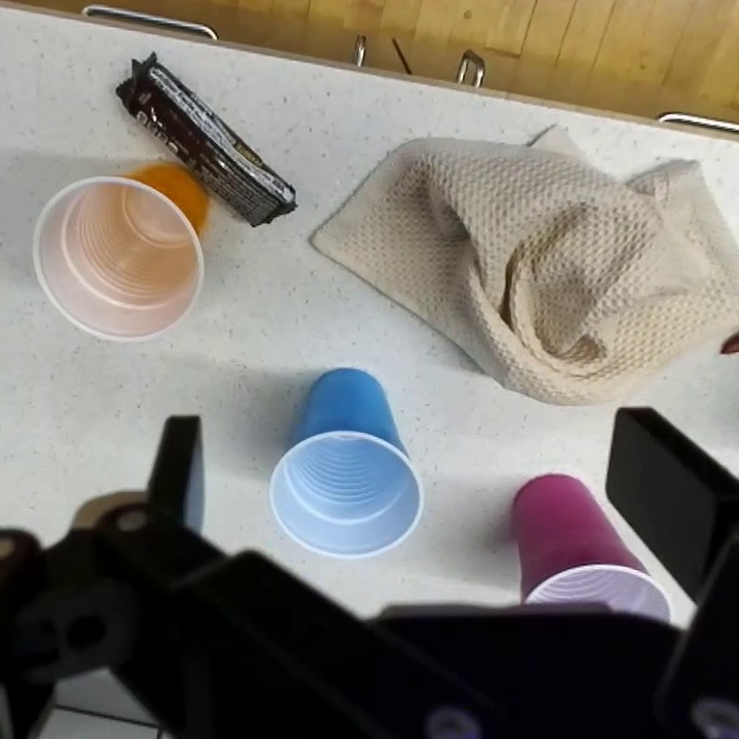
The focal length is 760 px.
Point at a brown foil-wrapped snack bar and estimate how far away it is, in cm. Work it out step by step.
Location: (162, 104)
Edges: (131, 73), (278, 215)
Apparent span = sqrt((278 - 131)**2 + (215 - 73)**2) = 204 px
Physical span ~ 12.1 cm
Distance from the camera = focal length * physical span / apparent span = 760 * 12.1 / 204 = 45.1 cm
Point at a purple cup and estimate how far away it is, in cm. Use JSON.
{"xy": [582, 569], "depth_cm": 47.3}
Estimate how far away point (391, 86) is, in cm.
45.2
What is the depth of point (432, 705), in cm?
7.2
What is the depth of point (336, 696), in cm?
7.3
